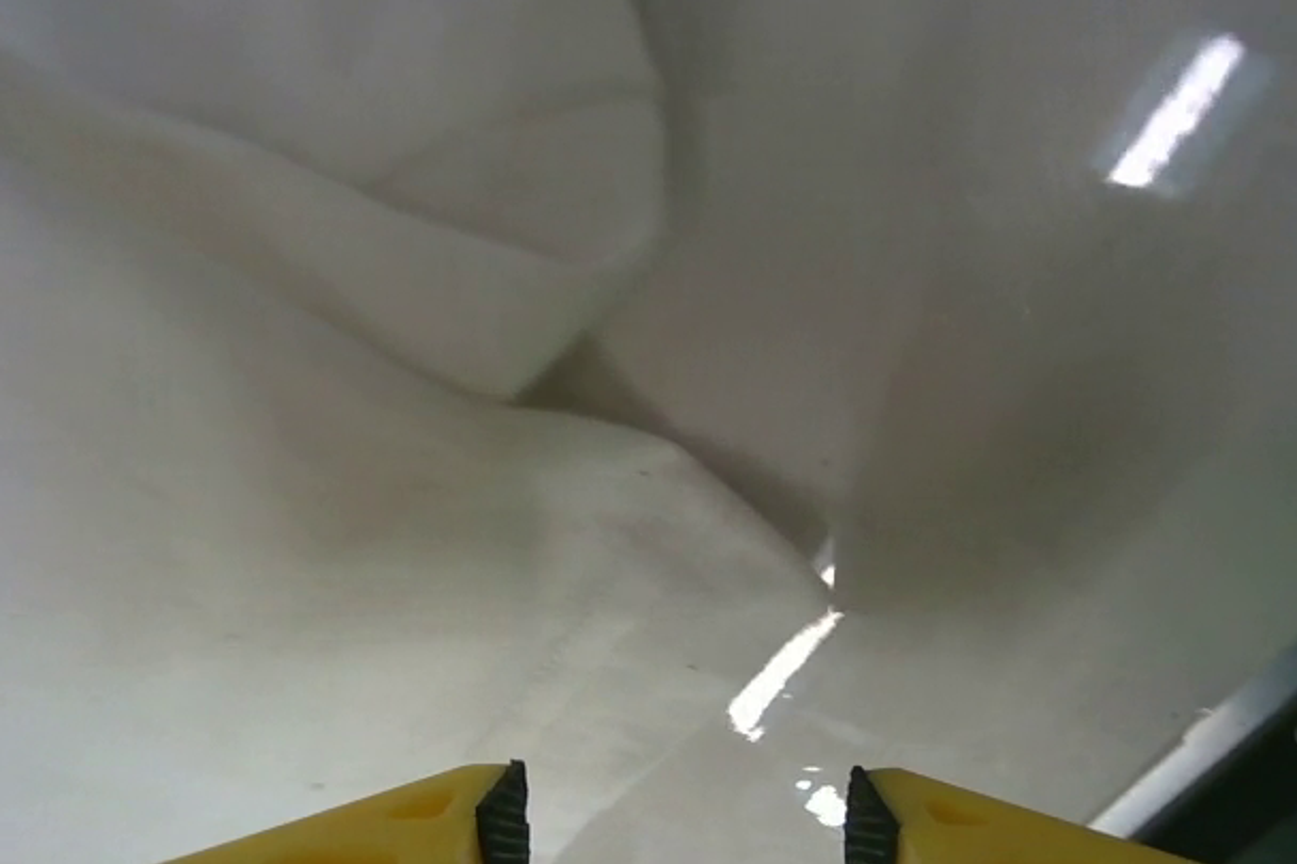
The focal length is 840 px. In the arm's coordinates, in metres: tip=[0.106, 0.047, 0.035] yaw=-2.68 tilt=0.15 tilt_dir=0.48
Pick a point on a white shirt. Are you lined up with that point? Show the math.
White shirt: pixel (321, 425)
Going straight down, the gripper lands at: (717, 675)
Error right in the image ≈ -0.050 m
Error up in the image ≈ 0.035 m
Image right, in the arm's axes = (cos(yaw), sin(yaw)) = (cos(-2.68), sin(-2.68)) = (-0.895, -0.445)
Image up, in the arm's axes = (-sin(yaw), cos(yaw)) = (0.445, -0.895)
Move = error right × image right + error up × image up = -0.050 × (-0.895, -0.445) + 0.035 × (0.445, -0.895) = (0.060, -0.009) m
Goal = tip + move = (0.106, 0.047) + (0.060, -0.009) = (0.166, 0.038) m
Length of the move = √(0.060² + (-0.009)²) = 0.061 m
Lined up (within 0.02 m)? 0.061 ≥ 0.02, so no
